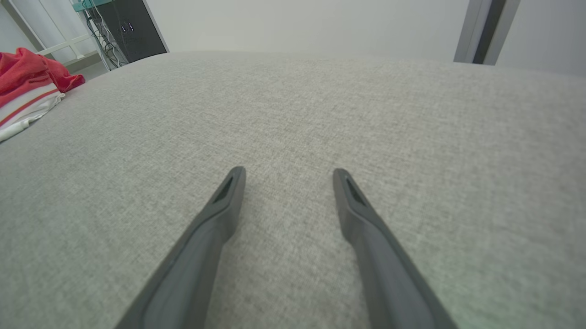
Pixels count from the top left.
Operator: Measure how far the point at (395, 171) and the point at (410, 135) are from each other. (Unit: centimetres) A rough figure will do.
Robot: 3 cm
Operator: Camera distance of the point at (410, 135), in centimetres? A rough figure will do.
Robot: 12 cm
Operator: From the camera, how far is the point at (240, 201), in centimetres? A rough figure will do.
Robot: 9 cm
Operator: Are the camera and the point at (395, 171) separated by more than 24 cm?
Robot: nope
